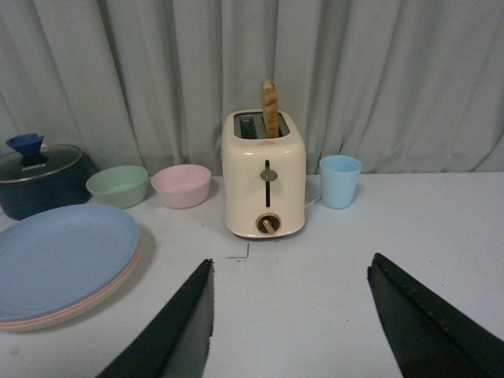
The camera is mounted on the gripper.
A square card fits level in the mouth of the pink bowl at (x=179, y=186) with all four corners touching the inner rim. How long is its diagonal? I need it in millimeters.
113
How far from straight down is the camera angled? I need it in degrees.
61
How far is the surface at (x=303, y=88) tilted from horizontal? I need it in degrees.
86
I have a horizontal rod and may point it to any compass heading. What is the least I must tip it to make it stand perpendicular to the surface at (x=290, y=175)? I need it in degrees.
5
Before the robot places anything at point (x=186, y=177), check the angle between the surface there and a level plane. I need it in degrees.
64
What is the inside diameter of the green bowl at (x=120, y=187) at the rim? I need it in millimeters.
112
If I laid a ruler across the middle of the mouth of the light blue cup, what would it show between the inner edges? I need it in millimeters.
68
